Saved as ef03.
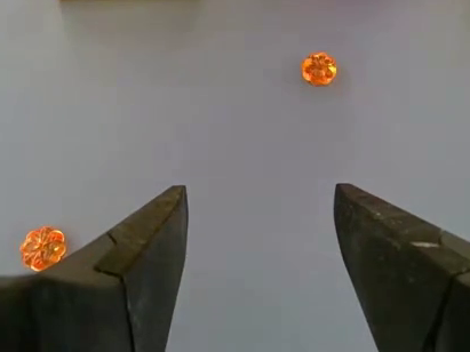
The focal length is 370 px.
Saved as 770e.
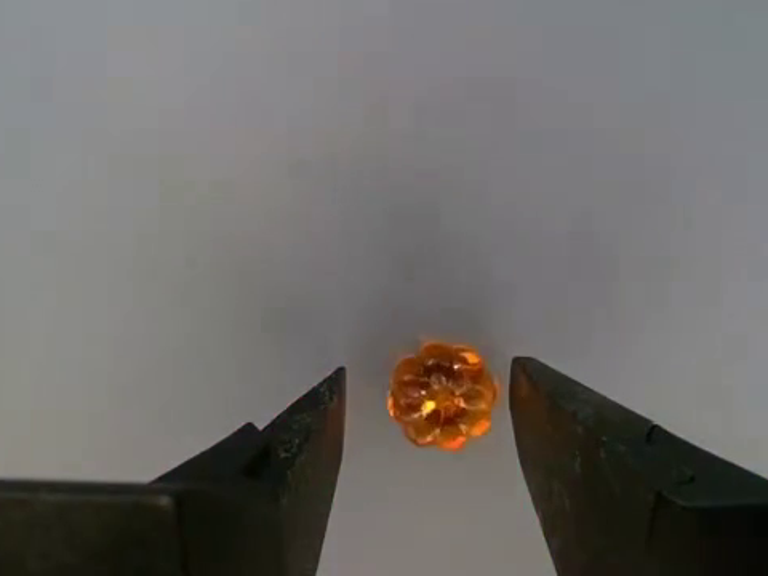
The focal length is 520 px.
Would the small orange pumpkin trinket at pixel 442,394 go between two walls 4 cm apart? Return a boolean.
true

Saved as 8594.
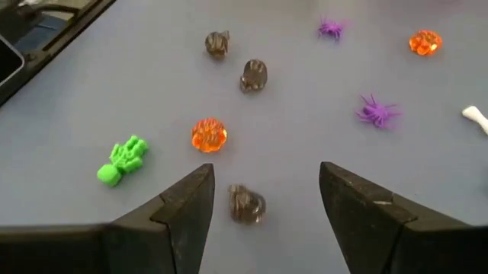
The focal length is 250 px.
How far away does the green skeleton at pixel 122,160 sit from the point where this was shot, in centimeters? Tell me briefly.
Estimated at 15.3 cm.

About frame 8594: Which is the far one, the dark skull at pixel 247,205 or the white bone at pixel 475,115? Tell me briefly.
The white bone.

